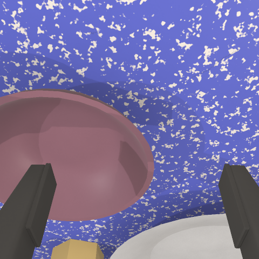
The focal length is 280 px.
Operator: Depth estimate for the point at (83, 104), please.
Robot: ~14 centimetres.
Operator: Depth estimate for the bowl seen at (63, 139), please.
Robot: ~15 centimetres.
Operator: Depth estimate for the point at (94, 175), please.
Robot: ~17 centimetres.
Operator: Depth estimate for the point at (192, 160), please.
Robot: ~17 centimetres.
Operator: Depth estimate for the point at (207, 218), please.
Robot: ~18 centimetres.
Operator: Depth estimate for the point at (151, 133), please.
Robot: ~16 centimetres.
